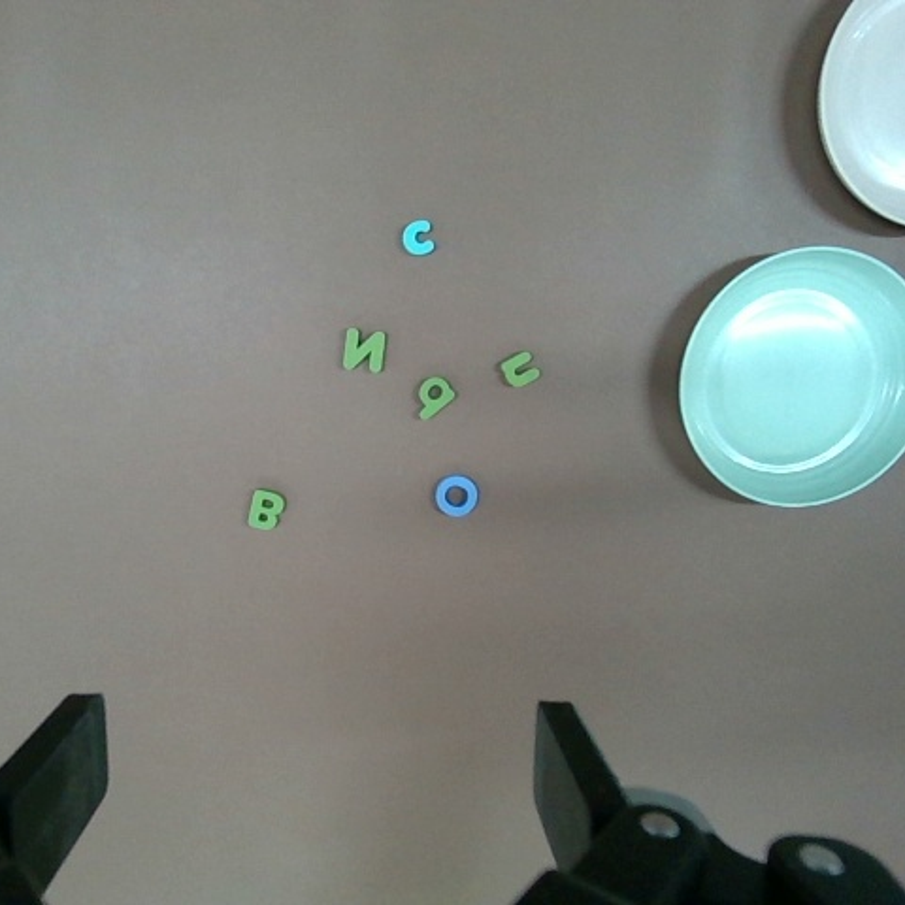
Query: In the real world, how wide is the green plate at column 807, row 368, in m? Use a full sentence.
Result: The span of the green plate at column 807, row 368 from edge to edge is 0.197 metres.
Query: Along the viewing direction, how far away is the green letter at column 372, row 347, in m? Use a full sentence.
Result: In this image, the depth of the green letter at column 372, row 347 is roughly 0.566 metres.
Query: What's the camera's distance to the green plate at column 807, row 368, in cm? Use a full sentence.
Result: The distance from the camera to the green plate at column 807, row 368 is 57.2 centimetres.
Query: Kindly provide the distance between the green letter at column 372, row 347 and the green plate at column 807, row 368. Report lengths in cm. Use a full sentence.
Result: From the green letter at column 372, row 347 to the green plate at column 807, row 368 it is 34.4 centimetres.
